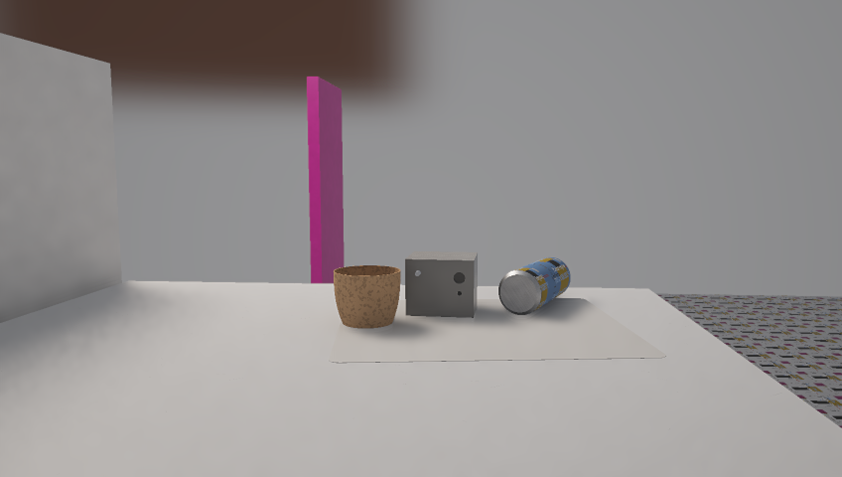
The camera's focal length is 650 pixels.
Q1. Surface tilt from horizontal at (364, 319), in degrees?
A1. 73°

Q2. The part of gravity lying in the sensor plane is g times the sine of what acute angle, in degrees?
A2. 84°

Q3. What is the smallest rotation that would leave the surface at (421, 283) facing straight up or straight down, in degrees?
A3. 90°

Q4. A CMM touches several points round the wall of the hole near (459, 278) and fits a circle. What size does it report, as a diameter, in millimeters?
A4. 13 mm

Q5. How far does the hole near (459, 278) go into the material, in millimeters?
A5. 9 mm

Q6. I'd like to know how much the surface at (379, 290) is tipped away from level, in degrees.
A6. 87°

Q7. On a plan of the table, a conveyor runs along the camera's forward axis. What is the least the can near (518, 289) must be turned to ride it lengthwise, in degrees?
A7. 28°

